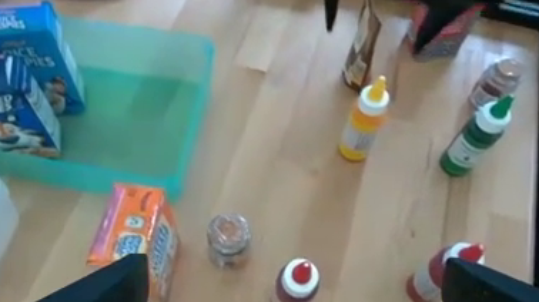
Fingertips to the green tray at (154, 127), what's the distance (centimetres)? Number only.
44.9
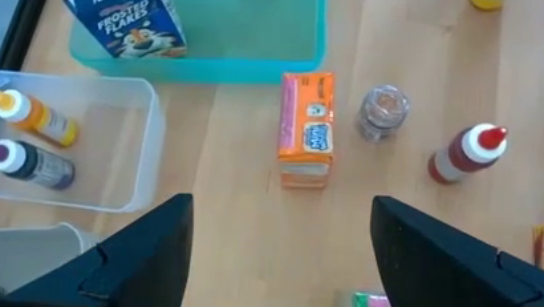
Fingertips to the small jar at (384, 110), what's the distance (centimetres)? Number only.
29.4
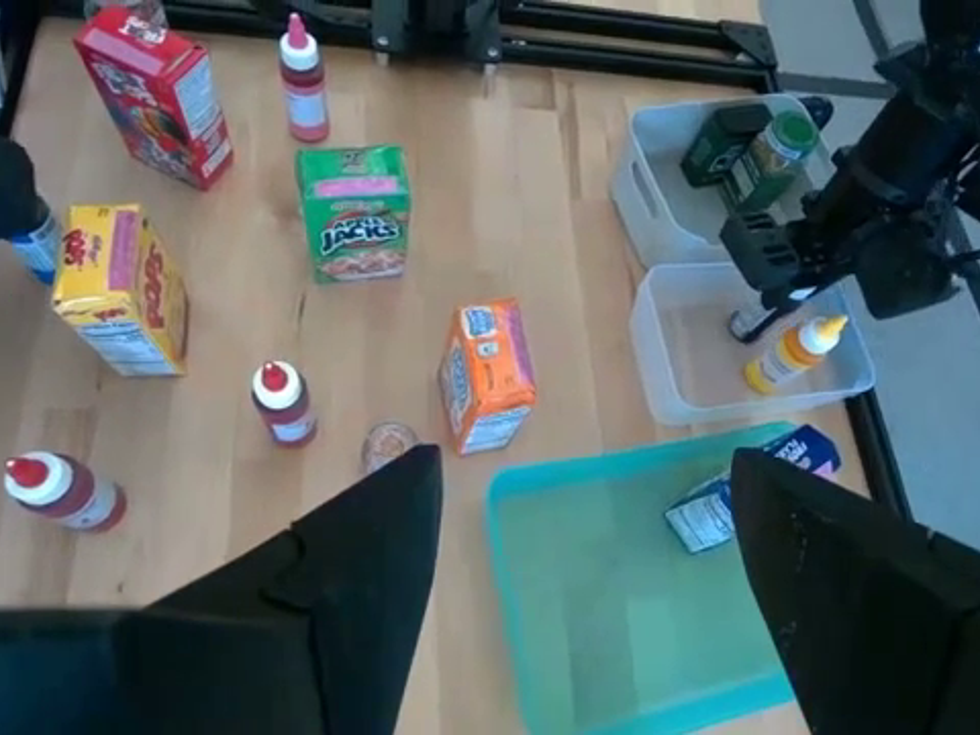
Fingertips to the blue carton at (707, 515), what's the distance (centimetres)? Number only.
38.0
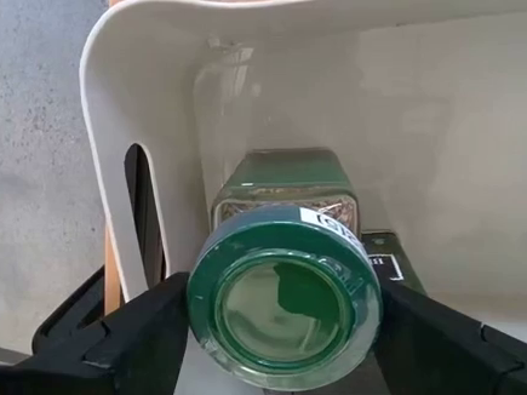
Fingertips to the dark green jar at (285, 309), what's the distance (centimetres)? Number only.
2.0
